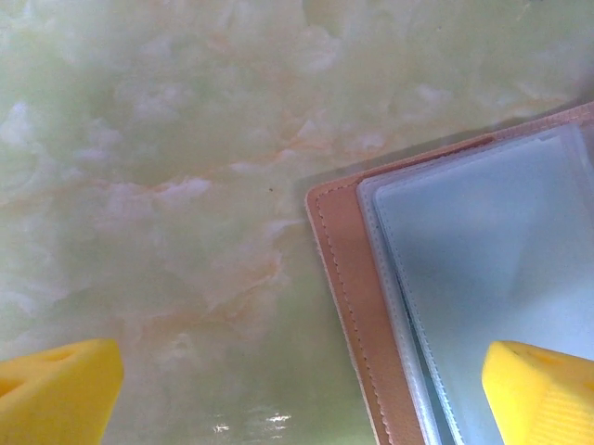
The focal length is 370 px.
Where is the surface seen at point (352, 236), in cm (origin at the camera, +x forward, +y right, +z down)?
(11.5, 1.7, 0.5)

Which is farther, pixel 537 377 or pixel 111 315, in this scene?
pixel 111 315

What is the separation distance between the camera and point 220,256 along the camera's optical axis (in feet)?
0.39

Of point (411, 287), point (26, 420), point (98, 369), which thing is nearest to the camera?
point (26, 420)

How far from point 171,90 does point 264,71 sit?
0.105ft

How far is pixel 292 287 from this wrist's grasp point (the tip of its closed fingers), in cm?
2.3

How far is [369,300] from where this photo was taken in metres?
0.11

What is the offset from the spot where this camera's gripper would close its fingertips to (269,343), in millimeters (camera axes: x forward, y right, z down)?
(21, -10, 9)

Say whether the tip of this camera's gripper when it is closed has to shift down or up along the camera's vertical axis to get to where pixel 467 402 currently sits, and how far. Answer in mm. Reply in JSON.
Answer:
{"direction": "down", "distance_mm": 23}

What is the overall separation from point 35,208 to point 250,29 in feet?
0.31

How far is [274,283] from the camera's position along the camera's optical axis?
117mm

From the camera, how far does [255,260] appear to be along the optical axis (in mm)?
117

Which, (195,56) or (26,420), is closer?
(26,420)

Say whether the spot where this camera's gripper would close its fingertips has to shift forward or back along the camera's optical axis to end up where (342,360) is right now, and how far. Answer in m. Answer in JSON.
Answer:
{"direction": "forward", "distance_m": 0.020}

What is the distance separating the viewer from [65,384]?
2.91 inches

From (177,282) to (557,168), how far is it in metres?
0.12

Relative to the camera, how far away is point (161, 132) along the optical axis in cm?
12.1

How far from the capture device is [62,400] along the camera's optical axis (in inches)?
2.87

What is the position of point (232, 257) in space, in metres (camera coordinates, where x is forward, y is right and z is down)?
(0.118, -0.021, 0.011)

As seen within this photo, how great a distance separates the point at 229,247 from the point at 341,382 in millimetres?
56

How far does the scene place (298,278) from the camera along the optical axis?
116 millimetres

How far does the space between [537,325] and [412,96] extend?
78 mm

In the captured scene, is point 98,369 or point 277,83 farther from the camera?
point 277,83

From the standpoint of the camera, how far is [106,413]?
0.09 meters

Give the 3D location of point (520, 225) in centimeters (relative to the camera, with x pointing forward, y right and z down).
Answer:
(10.3, 6.3, 0.1)

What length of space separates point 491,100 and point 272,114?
6.9 centimetres

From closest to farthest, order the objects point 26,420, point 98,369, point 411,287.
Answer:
1. point 26,420
2. point 98,369
3. point 411,287
